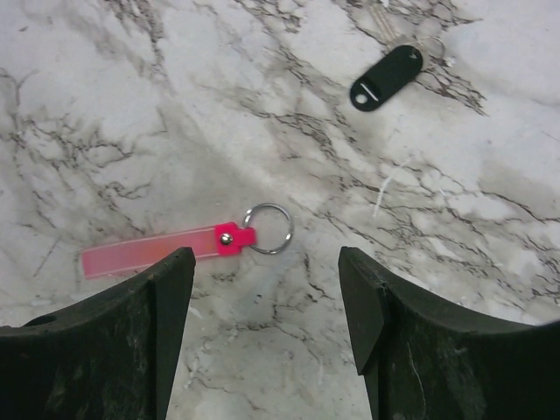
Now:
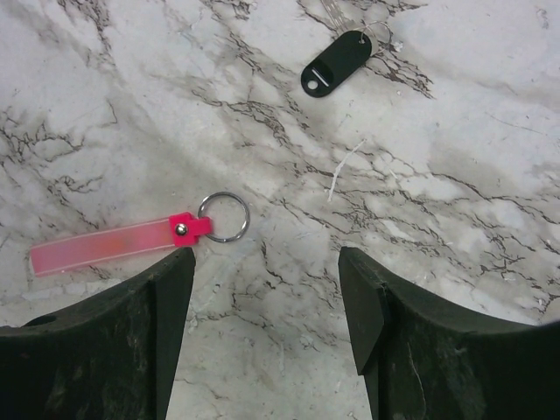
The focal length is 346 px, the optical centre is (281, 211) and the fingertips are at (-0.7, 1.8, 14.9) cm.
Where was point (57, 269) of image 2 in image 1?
[105, 273]
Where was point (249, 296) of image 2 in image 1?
[290, 308]
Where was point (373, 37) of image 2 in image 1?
[424, 52]
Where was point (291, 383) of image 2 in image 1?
[330, 399]
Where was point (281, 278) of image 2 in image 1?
[323, 292]
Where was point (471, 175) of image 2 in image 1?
[523, 195]
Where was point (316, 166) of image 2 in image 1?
[362, 181]
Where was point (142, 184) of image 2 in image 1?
[188, 192]
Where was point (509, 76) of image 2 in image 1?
out of view
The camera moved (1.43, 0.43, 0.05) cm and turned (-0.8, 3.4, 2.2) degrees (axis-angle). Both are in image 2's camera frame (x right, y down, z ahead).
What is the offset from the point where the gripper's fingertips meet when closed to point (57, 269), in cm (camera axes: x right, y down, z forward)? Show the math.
Same point in image 1: (105, 273)
Lens distortion: small, but there's too little parallax to triangulate reliably
Depth by eye ≈ 20.2 cm
Right of the camera ≈ -13.3 cm
Down from the camera ≈ 3.5 cm
From the fingertips = (right, down, depth) - fingertips = (-13.3, 3.5, 20.2) - (-0.7, 1.8, 14.9) = (-12.6, 1.7, 5.3) cm
Would closing now pinch that exact spot? no
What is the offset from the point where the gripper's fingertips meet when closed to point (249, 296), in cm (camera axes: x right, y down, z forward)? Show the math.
Same point in image 1: (290, 308)
Lens distortion: small
Without the rotation = (290, 308) rotated by (0.8, -3.4, -2.2) degrees = (273, 303)
Shift in x = 273 - 249 = 24 px
Pixels from centre = 273 - 281 = -8 px
Depth = (focal length * move right - pixels from centre * move ahead) / shift = (346 * 1.43 - (-8) * 0.05) / 24 = (494.78 - (-0.4)) / 24 = 495.18 / 24 = 20.6 cm
Right of the camera = (x - centre x) * depth / focal length = (249 - 281) * 20.6 / 346 = -1.9 cm
Down from the camera = (y - centre y) * depth / focal length = (296 - 211) * 20.6 / 346 = 5.1 cm
From the fingertips = (right, down, depth) - fingertips = (-1.9, 5.1, 20.6) - (-0.7, 1.8, 14.9) = (-1.2, 3.3, 5.7) cm
Would closing now pinch that exact spot? no
